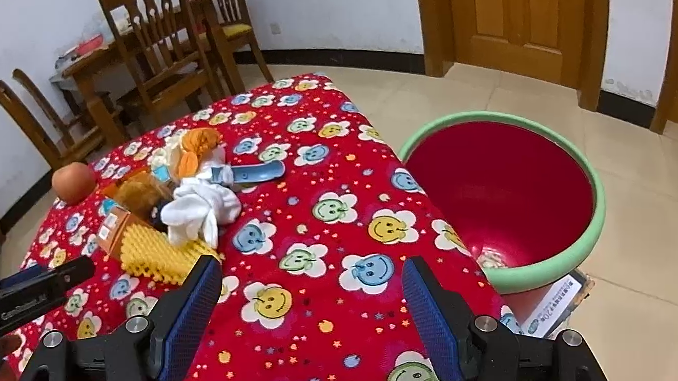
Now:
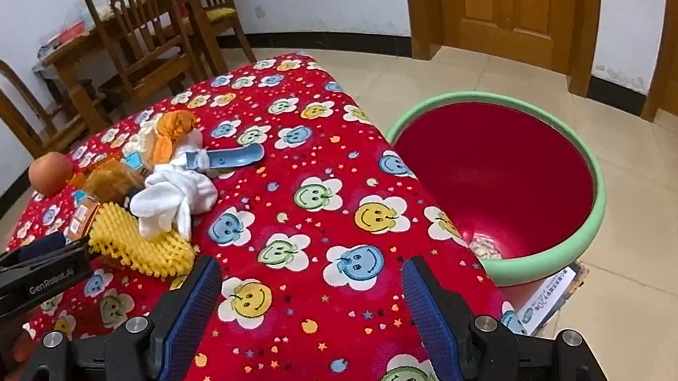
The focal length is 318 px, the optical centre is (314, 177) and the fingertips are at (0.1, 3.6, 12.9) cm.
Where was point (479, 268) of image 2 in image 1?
[481, 275]
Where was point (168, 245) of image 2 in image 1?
[195, 252]
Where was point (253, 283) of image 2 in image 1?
[275, 288]
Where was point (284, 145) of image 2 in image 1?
[303, 162]
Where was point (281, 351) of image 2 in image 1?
[300, 348]
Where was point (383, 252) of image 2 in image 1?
[393, 260]
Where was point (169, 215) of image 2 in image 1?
[196, 225]
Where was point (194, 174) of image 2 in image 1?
[220, 187]
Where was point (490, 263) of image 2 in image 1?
[495, 272]
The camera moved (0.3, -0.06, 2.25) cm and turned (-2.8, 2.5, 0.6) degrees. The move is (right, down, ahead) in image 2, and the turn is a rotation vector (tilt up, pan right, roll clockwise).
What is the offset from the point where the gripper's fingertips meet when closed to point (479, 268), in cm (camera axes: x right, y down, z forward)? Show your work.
Match in image 1: (481, 275)
Lens distortion: too large to triangulate
Depth ≈ 17.1 cm
Right of the camera ≈ 10.2 cm
Down from the camera ≈ 5.6 cm
Offset = (right, down, depth) - fingertips = (10.2, 5.6, 17.1) - (0.1, 3.6, 12.9) = (10.1, 2.0, 4.2) cm
Between the fingers? no
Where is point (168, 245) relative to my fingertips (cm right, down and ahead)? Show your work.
Match in image 1: (195, 252)
Lens distortion: too large to triangulate
Depth ≈ 21.4 cm
Right of the camera ≈ -10.8 cm
Down from the camera ≈ 5.0 cm
Offset = (right, down, depth) - fingertips = (-10.8, 5.0, 21.4) - (0.1, 3.6, 12.9) = (-10.9, 1.4, 8.5) cm
Between the fingers? no
